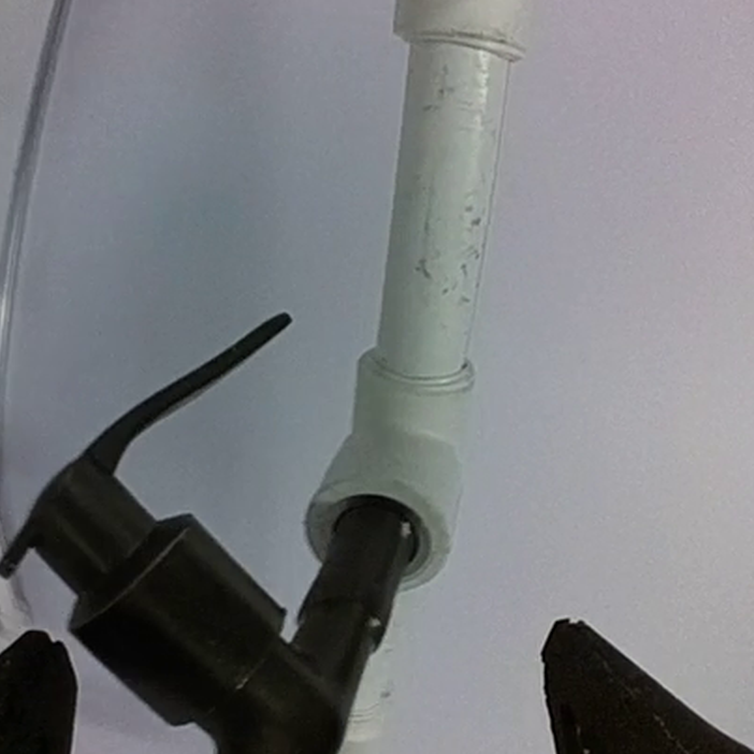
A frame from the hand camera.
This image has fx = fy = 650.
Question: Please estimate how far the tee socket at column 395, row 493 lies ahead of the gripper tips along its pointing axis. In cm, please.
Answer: 6.5

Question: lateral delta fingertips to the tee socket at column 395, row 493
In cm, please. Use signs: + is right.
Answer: 2.1

